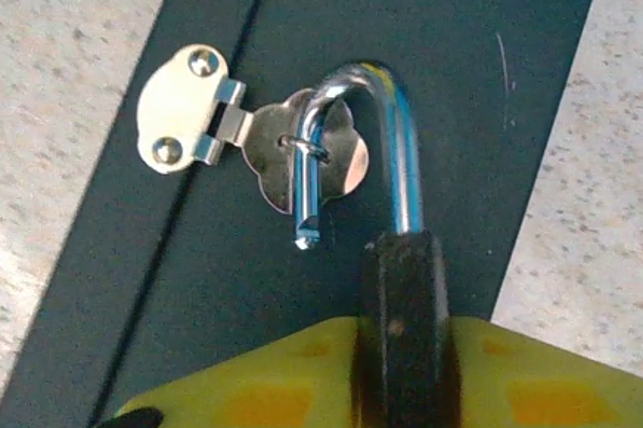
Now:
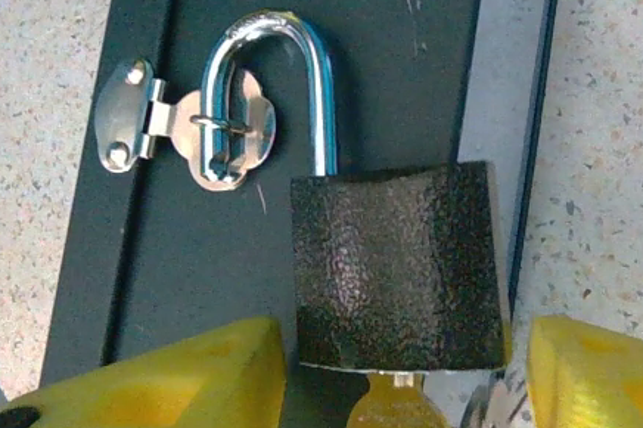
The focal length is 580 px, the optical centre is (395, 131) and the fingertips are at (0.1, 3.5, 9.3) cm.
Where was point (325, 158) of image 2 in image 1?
[409, 212]
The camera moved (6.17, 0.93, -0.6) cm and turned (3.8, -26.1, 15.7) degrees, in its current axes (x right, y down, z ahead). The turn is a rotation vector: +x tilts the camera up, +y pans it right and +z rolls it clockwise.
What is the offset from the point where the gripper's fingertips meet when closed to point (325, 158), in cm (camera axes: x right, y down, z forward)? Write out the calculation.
Match in image 1: (409, 212)
Lens distortion: small
Without the rotation = (409, 212) rotated by (-3.8, 26.1, -15.7) degrees = (727, 218)
Disparity in x = 727 - 325 = 402 px
Pixels from centre = 727 - 395 = 332 px
Depth = (focal length × move right - pixels from centre × move ahead) / disparity = (580 × 6.17 - 332 × (-0.6)) / 402 = (3578.6 - (-199.2)) / 402 = 3777.8 / 402 = 9.4 cm
Right of the camera = (x - centre x) × depth / focal length = (325 - 395) × 9.4 / 580 = -1.1 cm
Down from the camera = (y - centre y) × depth / focal length = (158 - 131) × 9.4 / 580 = 0.4 cm
From the fingertips = (right, down, depth) - fingertips = (-1.1, 0.4, 9.4) - (0.1, 3.5, 9.3) = (-1.2, -3.1, 0.1) cm
Would closing now pinch that exact spot? no
